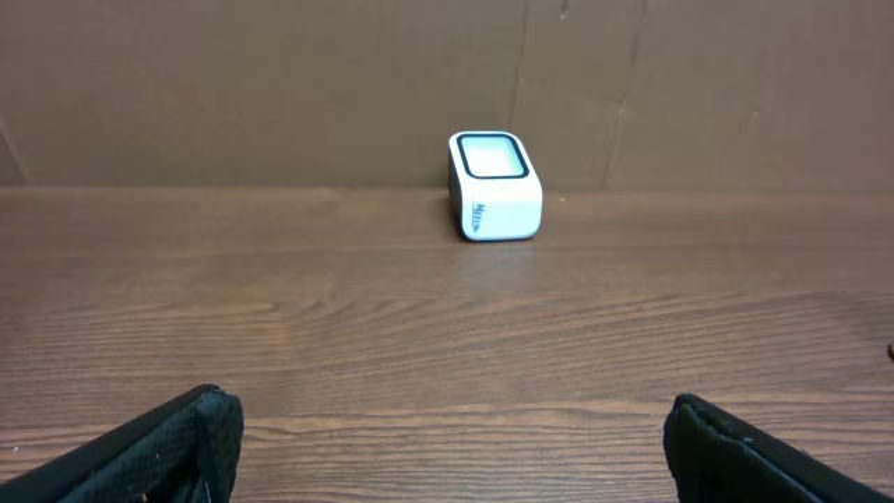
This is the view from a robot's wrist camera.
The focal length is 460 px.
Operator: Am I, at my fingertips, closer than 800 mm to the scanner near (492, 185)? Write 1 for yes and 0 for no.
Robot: 1
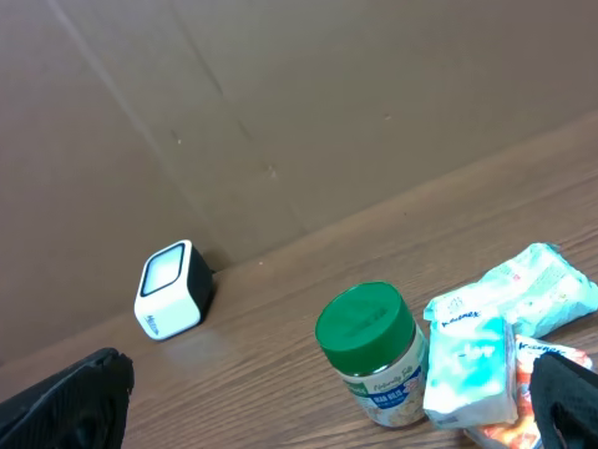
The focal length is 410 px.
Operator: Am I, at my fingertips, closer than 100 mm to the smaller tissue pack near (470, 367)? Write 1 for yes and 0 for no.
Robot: 0
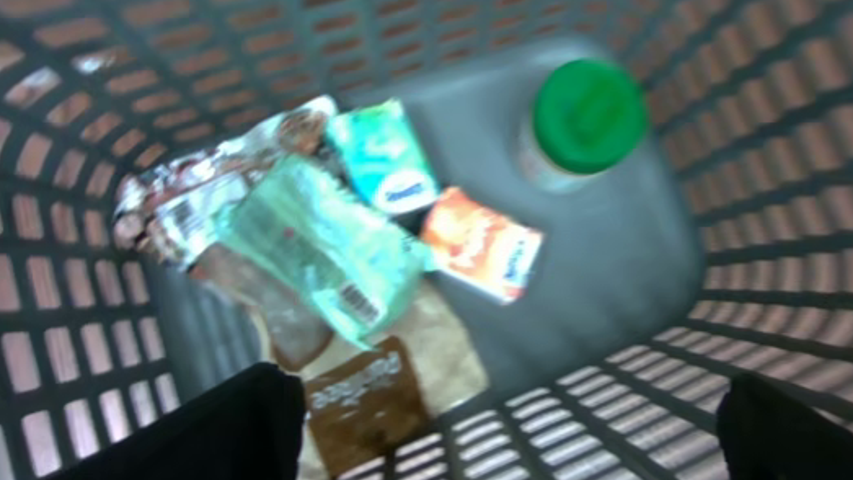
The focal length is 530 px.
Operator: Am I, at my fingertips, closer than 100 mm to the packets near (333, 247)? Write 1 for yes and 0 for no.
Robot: 0
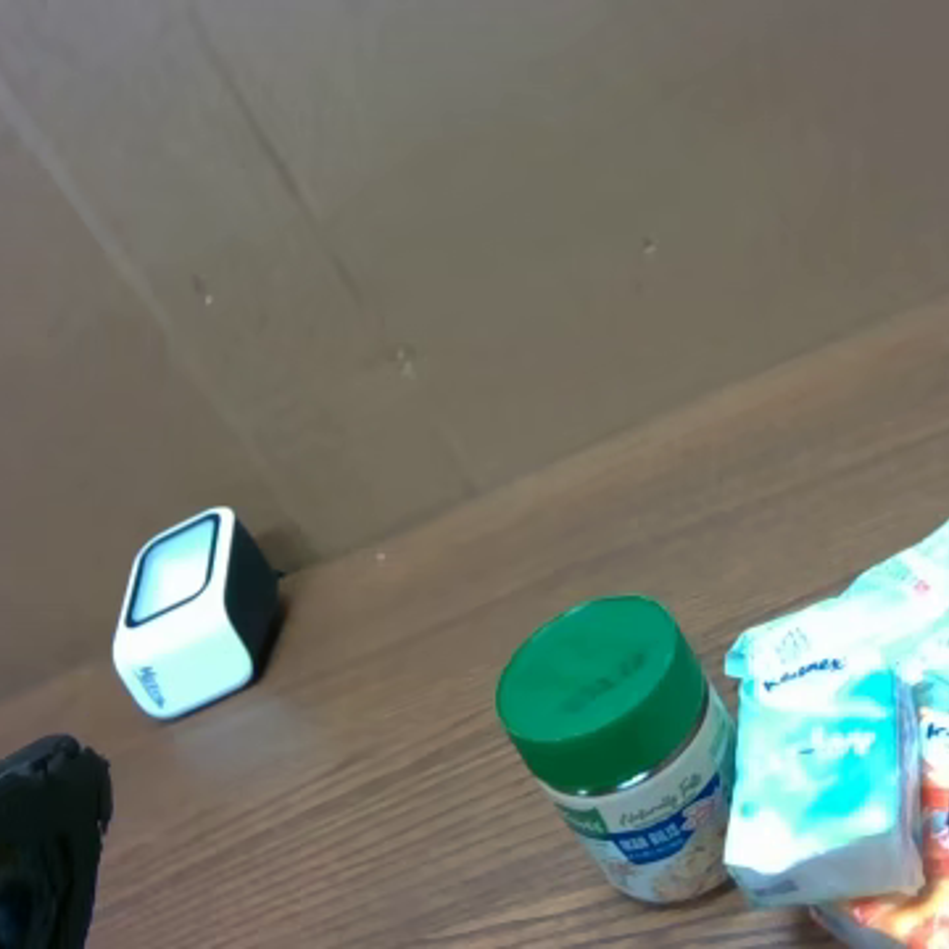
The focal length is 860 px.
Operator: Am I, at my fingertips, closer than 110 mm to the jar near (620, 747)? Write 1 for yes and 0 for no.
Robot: 0
